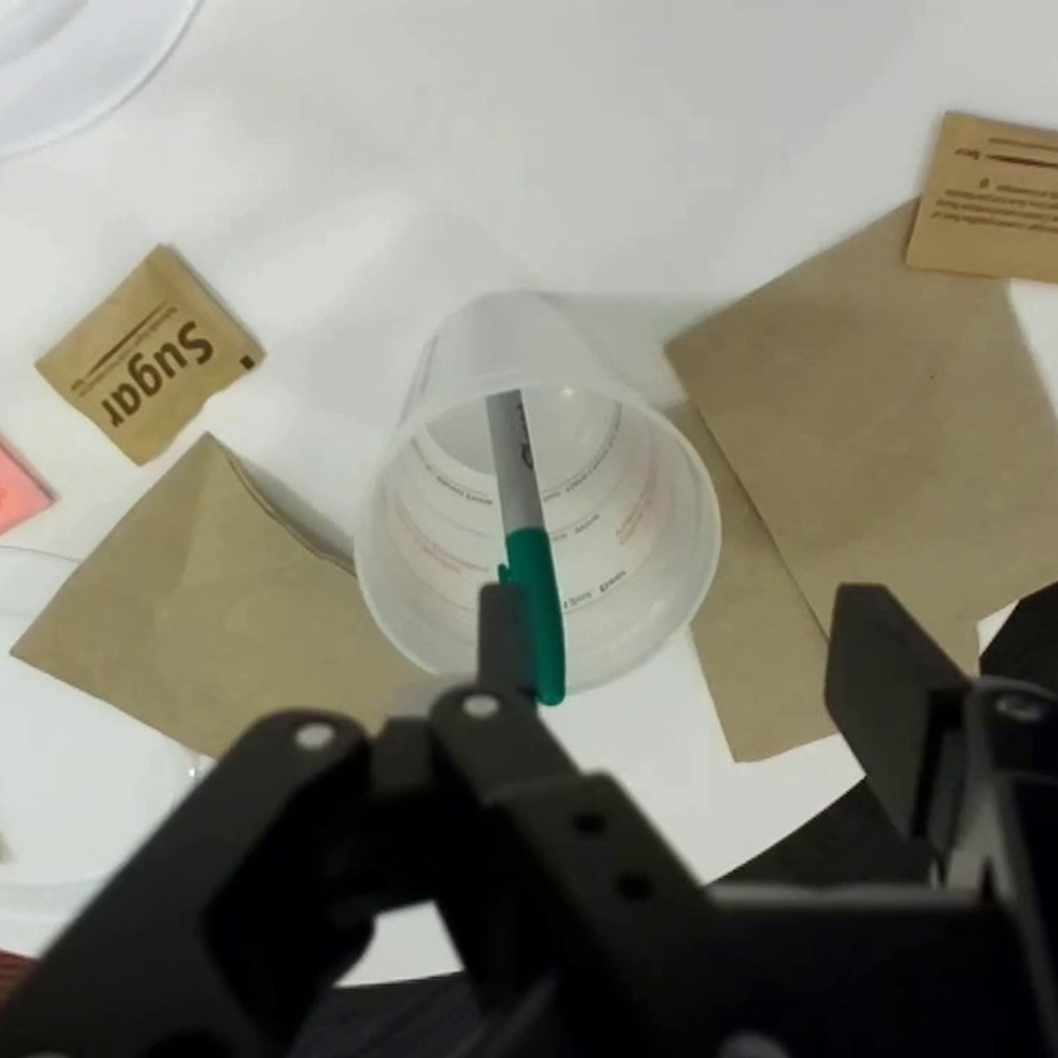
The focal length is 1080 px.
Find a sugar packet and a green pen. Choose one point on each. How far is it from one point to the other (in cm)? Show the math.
Sugar packet: at (152, 351), depth: about 35.2 cm
Green pen: at (529, 556), depth: about 30.5 cm
Difference across the image: about 13.8 cm
Depth difference = 35.2 - 30.5 = 4.7 cm
Straight-line distance = sqrt(difference across the image^2 + depth difference^2) = sqrt(13.8^2 + 4.7^2) = 14.6 cm
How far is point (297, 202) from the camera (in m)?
0.34
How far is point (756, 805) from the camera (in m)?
0.47
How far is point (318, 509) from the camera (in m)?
0.39
